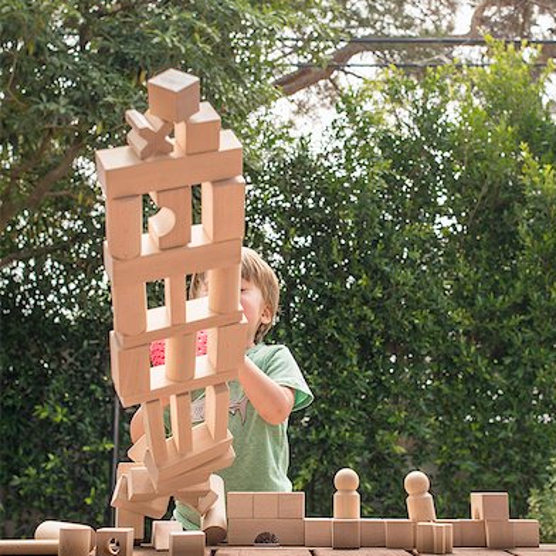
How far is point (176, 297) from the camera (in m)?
1.15
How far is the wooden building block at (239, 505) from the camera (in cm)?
168.0
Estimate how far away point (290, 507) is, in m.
1.69
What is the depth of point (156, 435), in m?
1.30
